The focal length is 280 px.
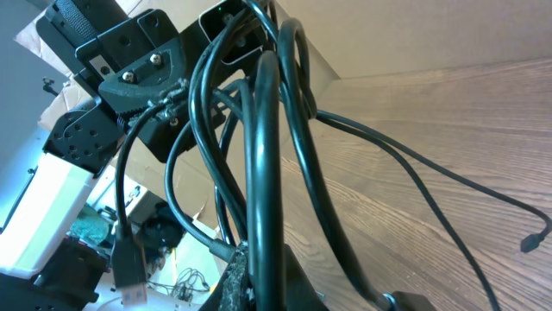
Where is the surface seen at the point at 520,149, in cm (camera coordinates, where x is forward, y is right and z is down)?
(44.4, 39.5, -0.8)

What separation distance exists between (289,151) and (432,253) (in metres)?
0.631

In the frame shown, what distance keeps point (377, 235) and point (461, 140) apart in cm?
24.1

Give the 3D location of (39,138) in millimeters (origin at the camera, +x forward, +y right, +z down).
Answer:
(3041, -2569, -170)

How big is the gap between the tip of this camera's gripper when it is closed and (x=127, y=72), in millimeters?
158

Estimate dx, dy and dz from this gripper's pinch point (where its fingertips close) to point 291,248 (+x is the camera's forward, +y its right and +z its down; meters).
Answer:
(0.604, 0.046, 0.200)

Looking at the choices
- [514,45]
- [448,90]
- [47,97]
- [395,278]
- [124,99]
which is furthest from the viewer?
[47,97]

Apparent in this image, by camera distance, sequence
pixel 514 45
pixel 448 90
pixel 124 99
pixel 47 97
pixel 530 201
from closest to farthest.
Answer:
1. pixel 124 99
2. pixel 530 201
3. pixel 514 45
4. pixel 448 90
5. pixel 47 97

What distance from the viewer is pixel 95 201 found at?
3.357m

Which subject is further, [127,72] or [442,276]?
[442,276]

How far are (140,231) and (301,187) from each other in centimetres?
311.5

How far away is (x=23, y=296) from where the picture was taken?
1.116ft

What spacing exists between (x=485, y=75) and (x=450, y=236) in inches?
14.29

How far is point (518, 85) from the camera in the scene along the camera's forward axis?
512 millimetres

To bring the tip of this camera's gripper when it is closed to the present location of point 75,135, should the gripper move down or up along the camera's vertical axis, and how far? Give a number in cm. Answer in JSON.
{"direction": "up", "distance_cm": 5.3}

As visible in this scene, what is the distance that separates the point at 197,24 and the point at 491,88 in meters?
0.597

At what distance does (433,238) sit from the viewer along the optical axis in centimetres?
45.8

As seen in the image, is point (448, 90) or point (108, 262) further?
point (448, 90)

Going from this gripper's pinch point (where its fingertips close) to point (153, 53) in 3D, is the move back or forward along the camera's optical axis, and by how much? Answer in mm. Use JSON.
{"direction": "forward", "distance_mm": 94}

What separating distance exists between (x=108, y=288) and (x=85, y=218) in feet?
10.478

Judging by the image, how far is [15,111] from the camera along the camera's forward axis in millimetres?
2934

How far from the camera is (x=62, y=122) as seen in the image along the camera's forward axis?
0.265 metres

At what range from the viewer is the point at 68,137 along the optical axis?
0.891 ft

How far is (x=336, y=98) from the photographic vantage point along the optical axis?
0.994 metres

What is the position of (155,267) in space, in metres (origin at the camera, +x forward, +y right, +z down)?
(3.425, -1.450, 1.390)

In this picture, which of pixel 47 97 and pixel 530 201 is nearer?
pixel 530 201

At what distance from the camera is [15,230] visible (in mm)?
318
